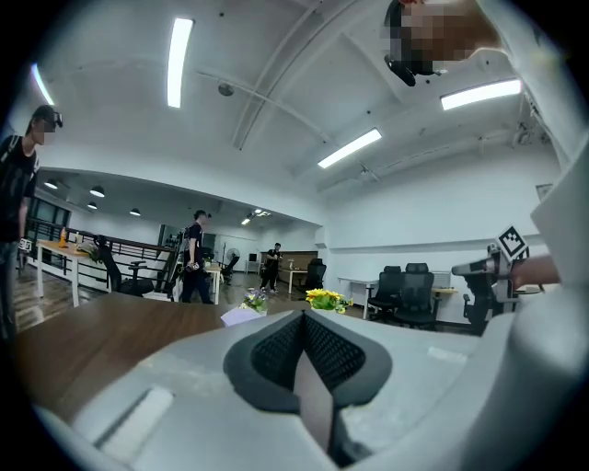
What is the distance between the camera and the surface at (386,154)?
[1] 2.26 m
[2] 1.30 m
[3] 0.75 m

[1] 2.26 m

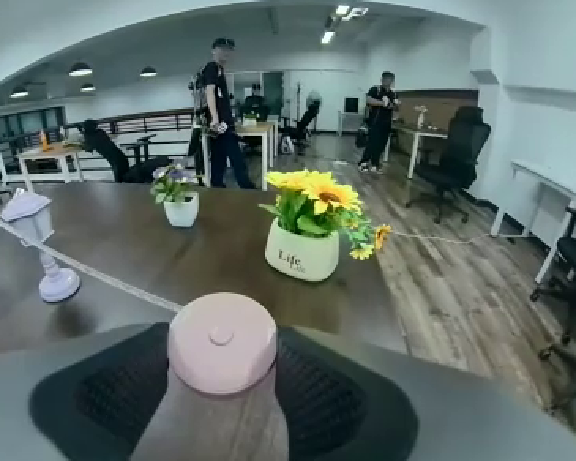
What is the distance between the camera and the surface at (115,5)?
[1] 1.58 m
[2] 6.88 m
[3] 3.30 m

[1] 1.58 m

